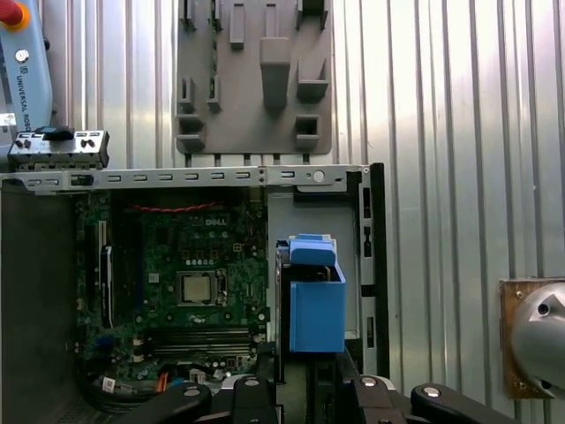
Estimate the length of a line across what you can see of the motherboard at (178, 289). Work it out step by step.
True size ≈ 24.2 cm
Endpoints: (78, 289), (266, 289)
Apparent size = 266 - 78 = 188 px
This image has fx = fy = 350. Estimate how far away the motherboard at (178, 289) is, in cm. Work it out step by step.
Depth = focal length * true size / apparent size = 350 * 24.2 / 188 = 45.1 cm
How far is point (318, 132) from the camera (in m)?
0.429
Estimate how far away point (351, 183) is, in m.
0.304
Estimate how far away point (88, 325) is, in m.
0.444
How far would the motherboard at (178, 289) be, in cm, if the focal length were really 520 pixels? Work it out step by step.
Depth = focal length * true size / apparent size = 520 * 24.2 / 188 = 66.9 cm
